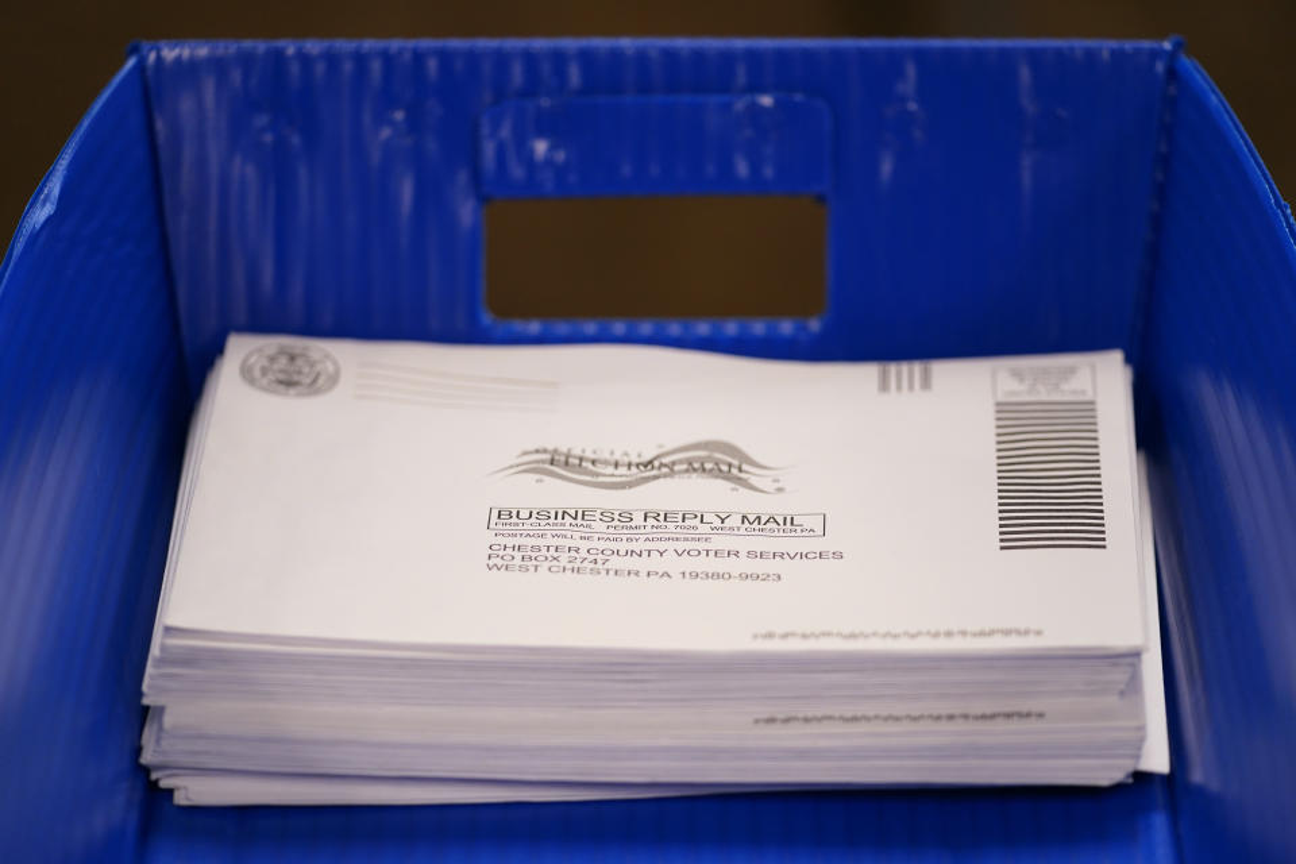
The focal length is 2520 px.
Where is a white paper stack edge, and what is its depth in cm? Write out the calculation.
Pixel: (654, 578)
Edges: (168, 578), (1148, 570)
Size in the image = sqrt((1148 - 168)^2 + (578 - 570)^2) = 980 px
True size ≈ 24.0 cm
Distance = focal length * true size / size in the image = 2520 * 24.0 / 980 = 61.7 cm
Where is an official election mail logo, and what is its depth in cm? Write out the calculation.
Pixel: (648, 467)
Edges: (502, 467), (780, 470)
Size in the image = sqrt((780 - 502)^2 + (470 - 467)^2) = 278 px
True size ≈ 7.1 cm
Distance = focal length * true size / size in the image = 2520 * 7.1 / 278 = 64.4 cm
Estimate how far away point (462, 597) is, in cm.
61.1
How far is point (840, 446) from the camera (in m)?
0.651
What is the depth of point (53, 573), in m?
0.592
